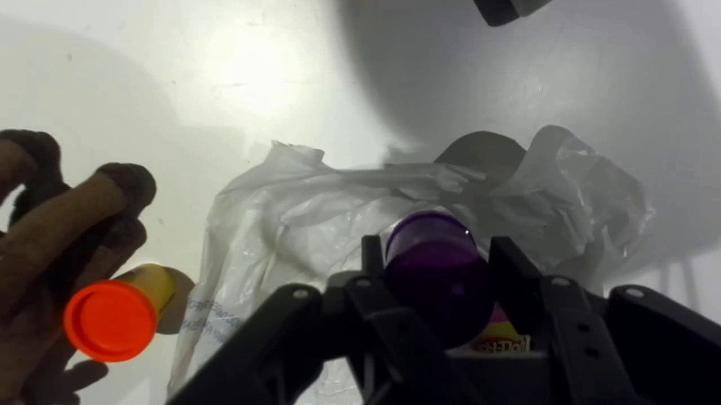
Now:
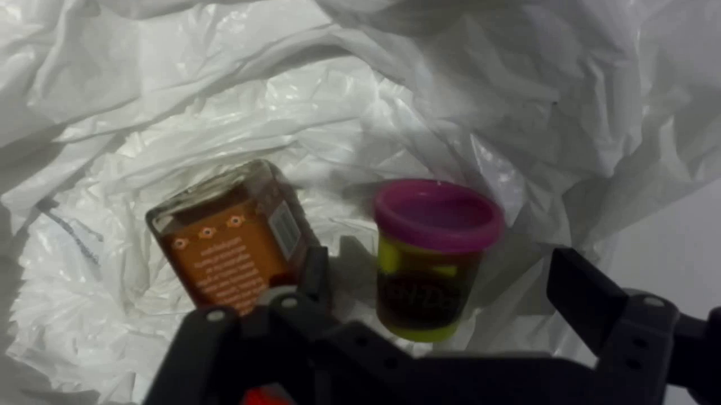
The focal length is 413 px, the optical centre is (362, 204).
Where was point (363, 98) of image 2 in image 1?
hidden
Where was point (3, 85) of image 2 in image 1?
[251, 297]
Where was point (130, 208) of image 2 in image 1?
hidden
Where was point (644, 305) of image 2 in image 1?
on the gripper
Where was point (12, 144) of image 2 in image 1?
hidden
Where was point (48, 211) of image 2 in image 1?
hidden
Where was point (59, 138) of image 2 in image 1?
hidden
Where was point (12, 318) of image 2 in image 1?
out of view
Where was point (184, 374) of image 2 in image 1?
on the gripper
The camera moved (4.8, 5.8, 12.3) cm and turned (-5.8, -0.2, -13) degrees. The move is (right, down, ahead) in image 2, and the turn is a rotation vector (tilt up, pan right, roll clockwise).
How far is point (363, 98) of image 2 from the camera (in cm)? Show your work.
In image 1: hidden, so can't triangulate
Depth ≈ 17.6 cm
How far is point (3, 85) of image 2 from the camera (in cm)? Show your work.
In image 1: (251, 297)
Lens distortion: small
With the camera's turn undone = (251, 297) rotated by (5.8, 0.2, 13) degrees = (241, 228)
Shift in x = 241 - 3 = 238 px
Pixels from centre = 241 - 362 = -121 px
Depth = (focal length · move right - pixels from centre · move ahead) / shift = (413 · 4.8 - (-121) · 12.3) / 238 = (1982.4 - (-1488.3)) / 238 = 3470.7 / 238 = 14.6 cm
